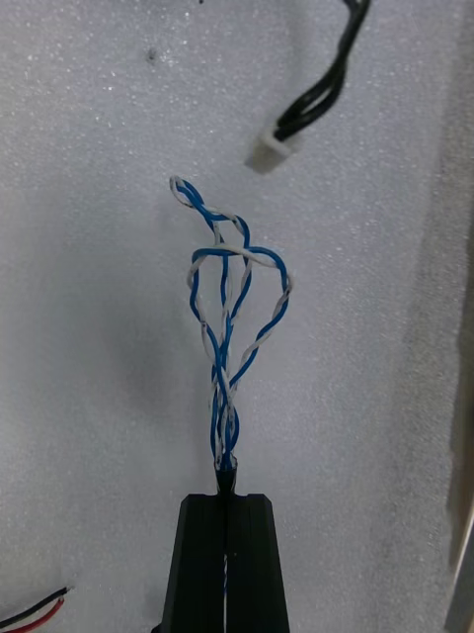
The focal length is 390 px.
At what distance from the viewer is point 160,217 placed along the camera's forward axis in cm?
9.2

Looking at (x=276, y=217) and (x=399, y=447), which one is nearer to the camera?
(x=276, y=217)

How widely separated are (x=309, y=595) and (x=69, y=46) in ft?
0.620

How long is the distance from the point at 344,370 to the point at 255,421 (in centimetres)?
3.0

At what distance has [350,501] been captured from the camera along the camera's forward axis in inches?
5.30

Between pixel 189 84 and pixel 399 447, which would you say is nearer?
pixel 189 84

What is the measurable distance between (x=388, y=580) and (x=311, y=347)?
0.111 metres

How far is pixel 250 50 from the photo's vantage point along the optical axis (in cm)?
8.2

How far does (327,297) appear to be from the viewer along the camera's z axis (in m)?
0.105

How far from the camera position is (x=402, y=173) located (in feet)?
0.315

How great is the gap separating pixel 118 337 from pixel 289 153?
0.062m

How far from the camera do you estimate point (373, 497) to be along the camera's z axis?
13.5 cm

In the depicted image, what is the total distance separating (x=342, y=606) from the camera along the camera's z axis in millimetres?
155

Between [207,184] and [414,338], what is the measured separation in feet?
0.243

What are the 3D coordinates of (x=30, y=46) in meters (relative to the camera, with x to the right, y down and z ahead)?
(-0.039, -0.053, 0.076)

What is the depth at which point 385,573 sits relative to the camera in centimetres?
15.1

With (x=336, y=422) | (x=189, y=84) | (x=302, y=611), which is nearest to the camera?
(x=189, y=84)

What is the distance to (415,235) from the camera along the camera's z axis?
10.3 cm

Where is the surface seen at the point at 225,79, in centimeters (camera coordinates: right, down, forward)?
(-0.1, -5.1, 8.3)

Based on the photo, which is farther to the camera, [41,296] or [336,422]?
[336,422]

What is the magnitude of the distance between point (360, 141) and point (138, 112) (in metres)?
0.051

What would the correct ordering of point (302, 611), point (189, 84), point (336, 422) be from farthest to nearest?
point (302, 611) > point (336, 422) > point (189, 84)

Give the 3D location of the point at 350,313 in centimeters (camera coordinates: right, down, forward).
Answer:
(3.4, -0.1, 10.8)
